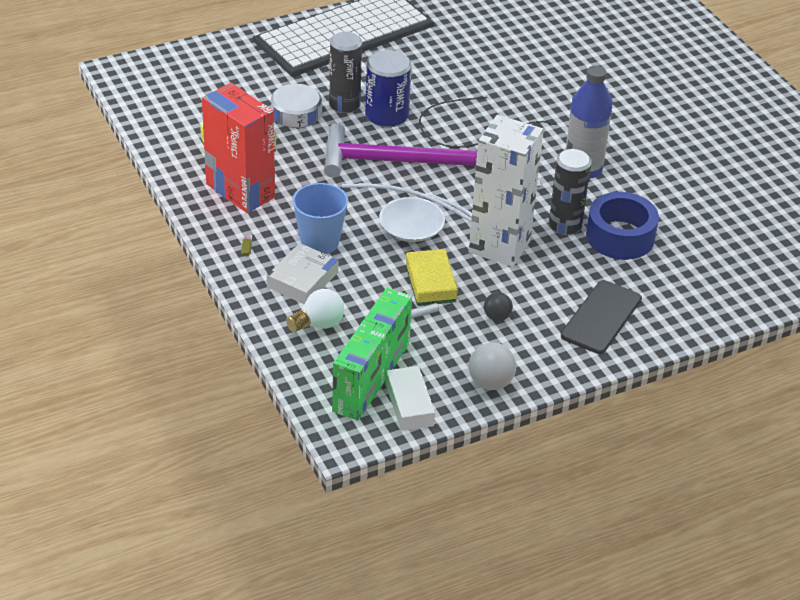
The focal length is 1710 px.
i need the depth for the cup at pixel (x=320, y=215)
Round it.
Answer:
about 2.6 m
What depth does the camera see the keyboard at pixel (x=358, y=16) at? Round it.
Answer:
about 3.1 m
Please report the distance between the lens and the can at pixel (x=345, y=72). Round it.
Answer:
about 2.8 m
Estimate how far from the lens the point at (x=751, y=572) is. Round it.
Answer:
about 3.0 m
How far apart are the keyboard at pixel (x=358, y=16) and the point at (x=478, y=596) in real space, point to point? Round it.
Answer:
about 1.1 m
